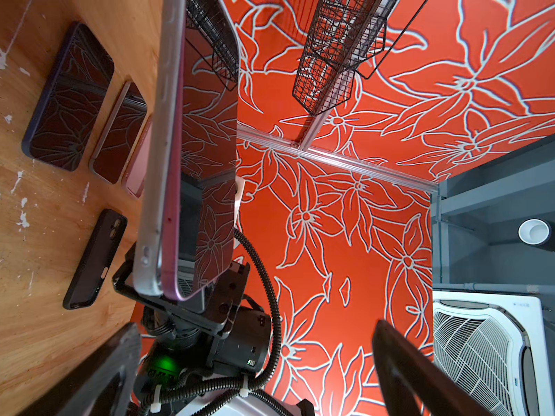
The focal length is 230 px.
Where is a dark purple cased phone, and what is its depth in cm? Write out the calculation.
Location: (69, 97)
Edges: (46, 163), (95, 36)
Span in the image = sqrt((95 - 46)**2 + (163 - 36)**2) = 136 px
Actual span ~ 14.8 cm
Distance = focal length * actual span / span in the image = 230 * 14.8 / 136 = 25.0 cm
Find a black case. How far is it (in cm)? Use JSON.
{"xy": [94, 259], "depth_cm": 38.1}
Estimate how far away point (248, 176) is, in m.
0.867
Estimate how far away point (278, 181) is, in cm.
87.3
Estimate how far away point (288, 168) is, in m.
0.891
